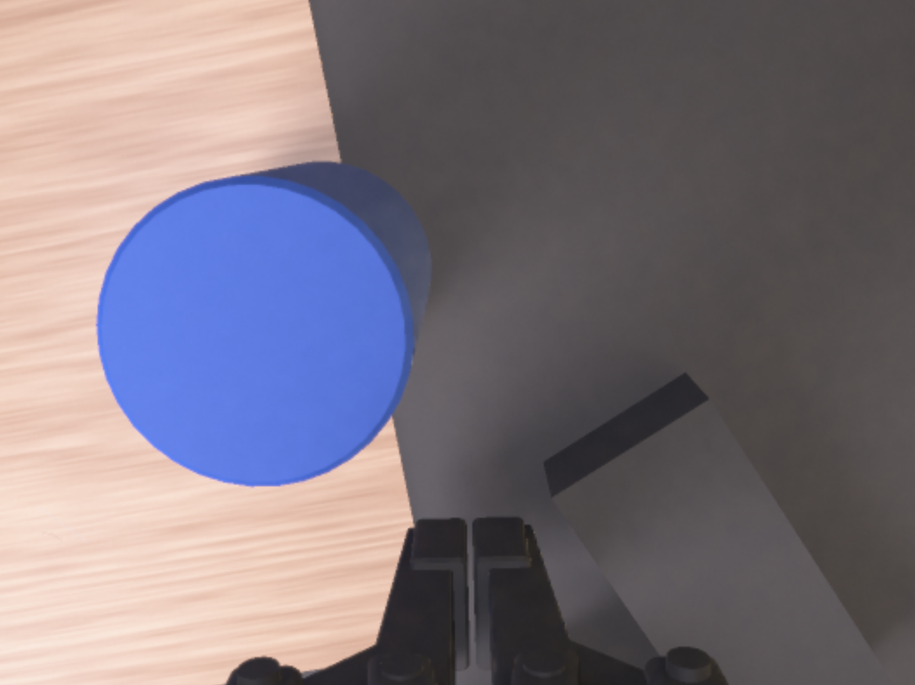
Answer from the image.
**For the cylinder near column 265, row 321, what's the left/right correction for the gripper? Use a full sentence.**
For the fingers to line up with the cylinder near column 265, row 321, the hand should shift 2.1 cm to the left.

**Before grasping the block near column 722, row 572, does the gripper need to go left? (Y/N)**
N

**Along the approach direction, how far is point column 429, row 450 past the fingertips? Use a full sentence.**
Point column 429, row 450 lies ahead of the gripper tips, along the gripper axis, by 1.0 cm.

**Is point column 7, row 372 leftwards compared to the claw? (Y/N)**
Y

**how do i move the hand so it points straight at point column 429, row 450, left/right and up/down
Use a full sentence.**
In the wrist camera view, aligning the jaws with point column 429, row 450 takes a move of 0.6 cm to the left and 1.5 cm up.

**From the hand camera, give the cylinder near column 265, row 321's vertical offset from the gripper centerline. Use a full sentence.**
In the eye-in-hand camera, the up/down gap between the gripper's aim and the cylinder near column 265, row 321 is 4.6 cm up.

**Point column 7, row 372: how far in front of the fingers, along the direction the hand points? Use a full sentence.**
Only counting the approach direction, point column 7, row 372 is forward of the fingertip plane by 1.0 cm.

